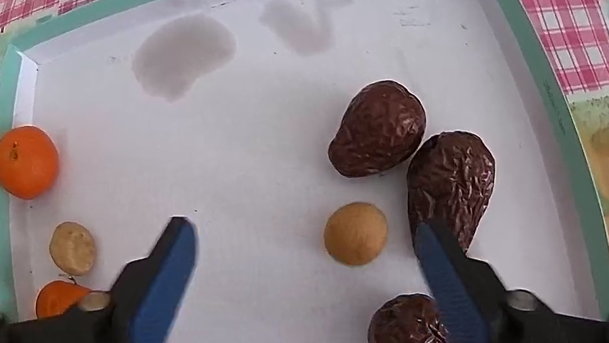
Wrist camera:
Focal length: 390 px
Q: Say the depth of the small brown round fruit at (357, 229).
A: 5.8 inches
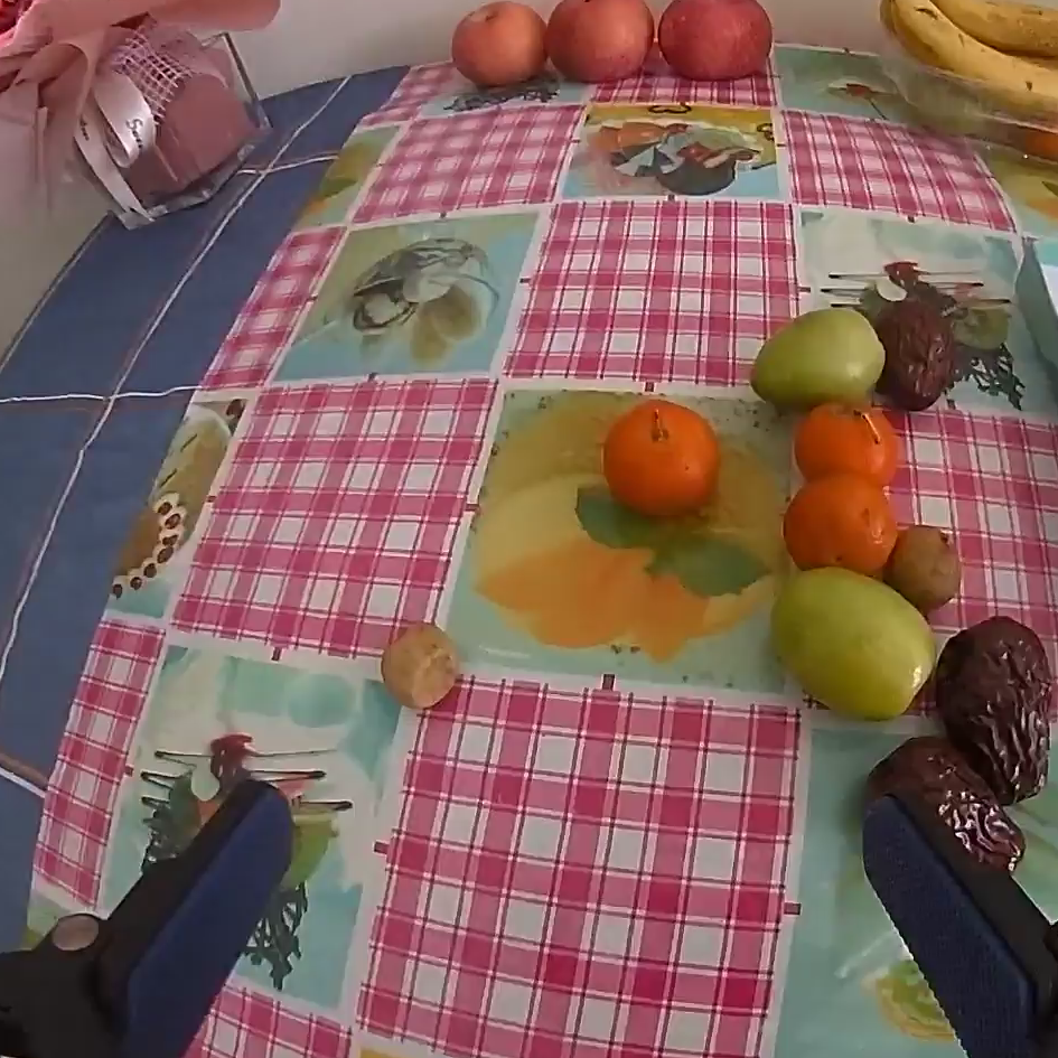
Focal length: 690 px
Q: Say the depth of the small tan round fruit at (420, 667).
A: 8.1 inches
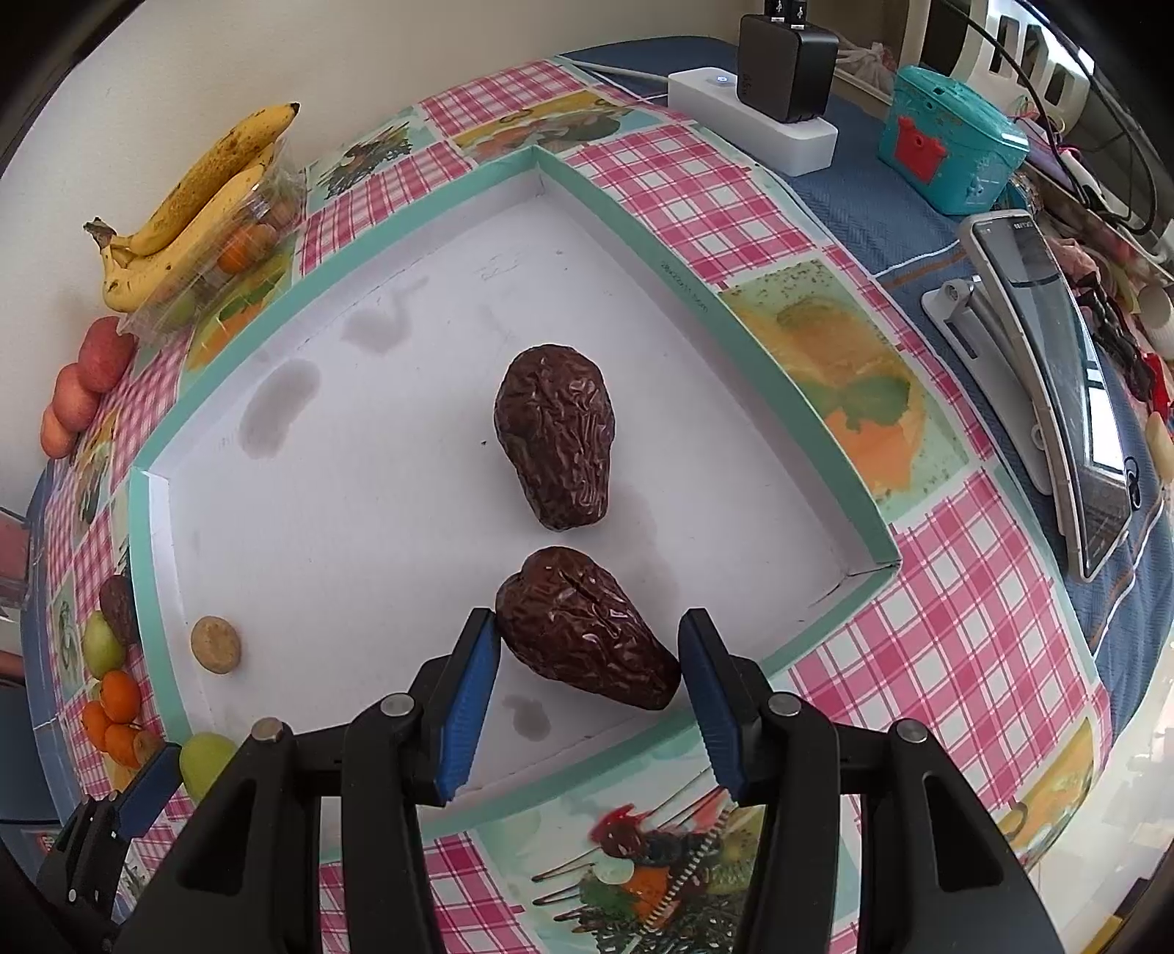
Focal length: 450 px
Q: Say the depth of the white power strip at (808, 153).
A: 6.8 inches
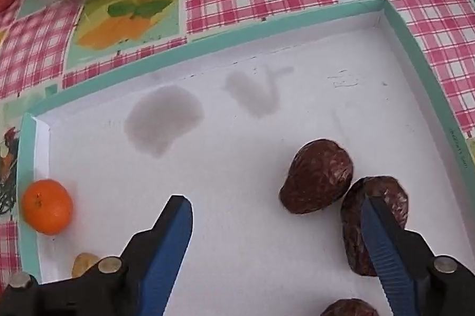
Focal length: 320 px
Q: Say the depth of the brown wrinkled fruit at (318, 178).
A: 6.4 inches
